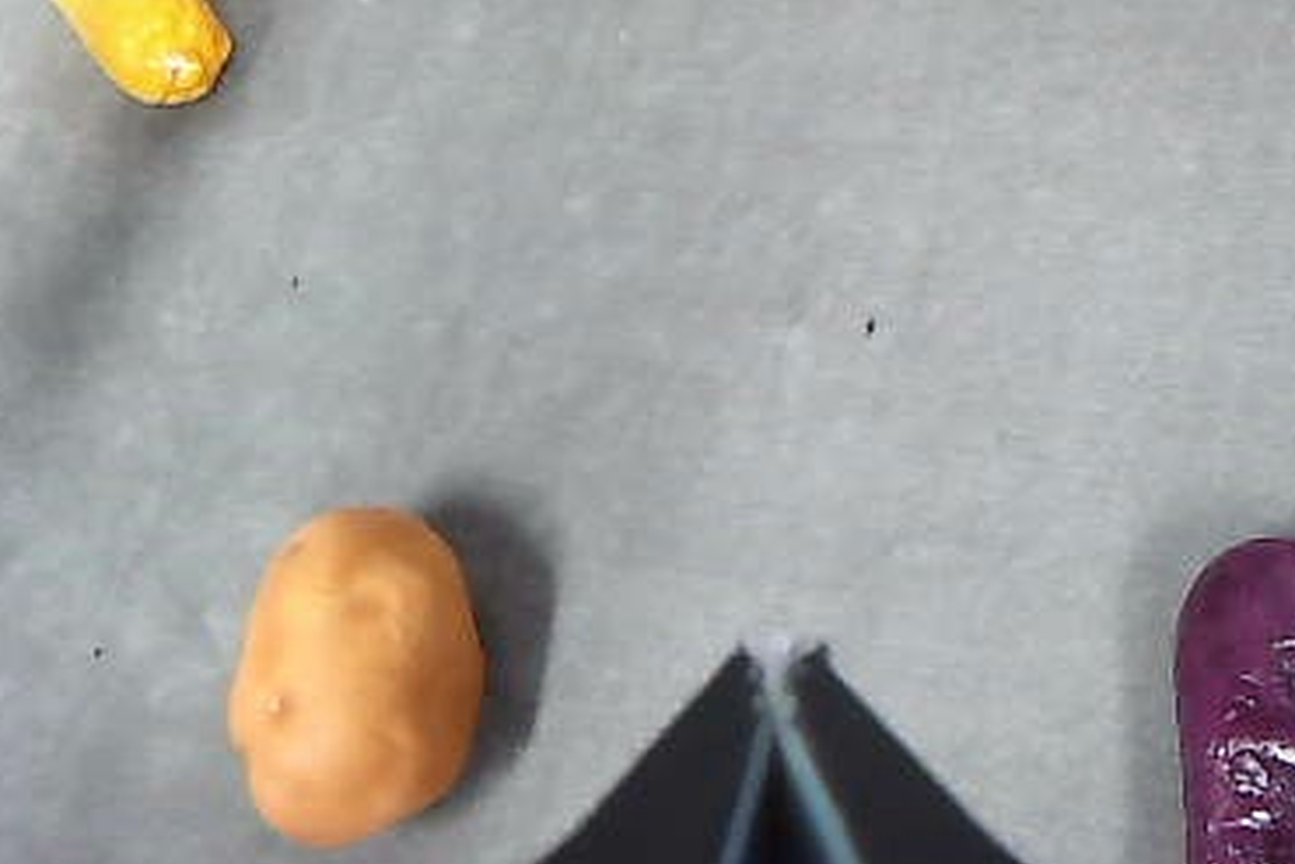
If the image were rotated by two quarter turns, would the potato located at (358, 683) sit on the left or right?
right
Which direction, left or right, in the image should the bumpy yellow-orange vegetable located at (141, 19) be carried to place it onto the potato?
right
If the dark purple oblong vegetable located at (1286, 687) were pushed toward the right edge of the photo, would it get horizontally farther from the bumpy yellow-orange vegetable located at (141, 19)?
yes
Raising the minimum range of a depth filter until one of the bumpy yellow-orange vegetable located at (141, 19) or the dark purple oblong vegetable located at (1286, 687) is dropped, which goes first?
the dark purple oblong vegetable
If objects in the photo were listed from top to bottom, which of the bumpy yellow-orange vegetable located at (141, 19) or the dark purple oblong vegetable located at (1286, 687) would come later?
the dark purple oblong vegetable
